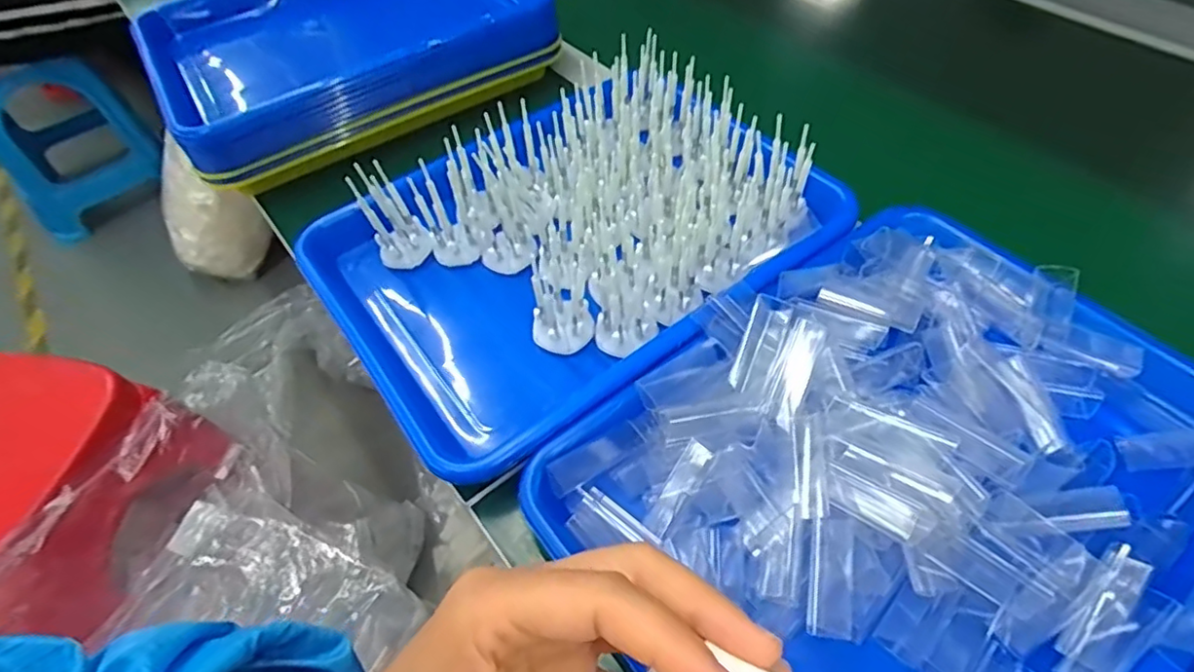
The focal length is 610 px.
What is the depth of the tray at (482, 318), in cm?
42.9
